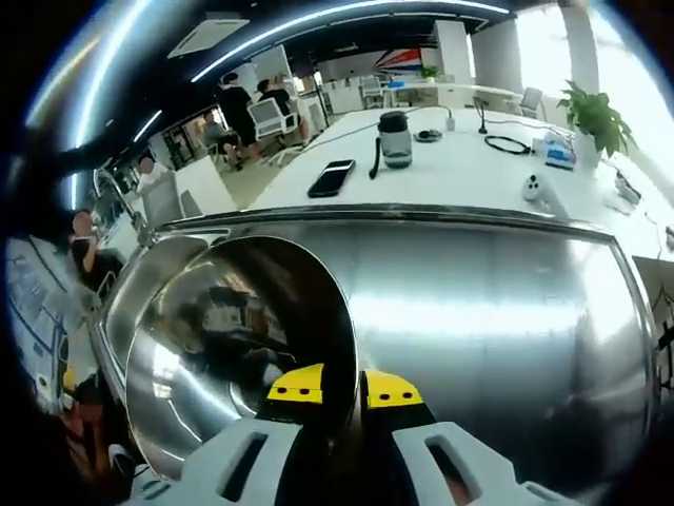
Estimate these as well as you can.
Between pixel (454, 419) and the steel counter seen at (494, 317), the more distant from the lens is the steel counter seen at (494, 317).
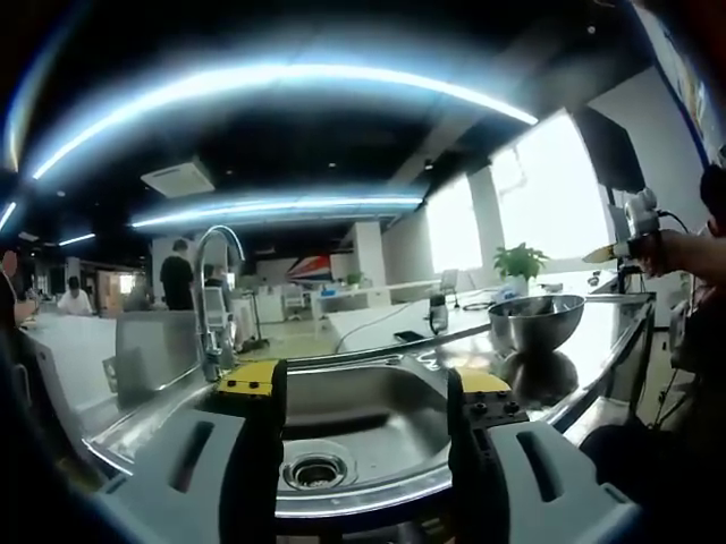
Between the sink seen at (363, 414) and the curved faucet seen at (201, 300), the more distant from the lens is the sink.
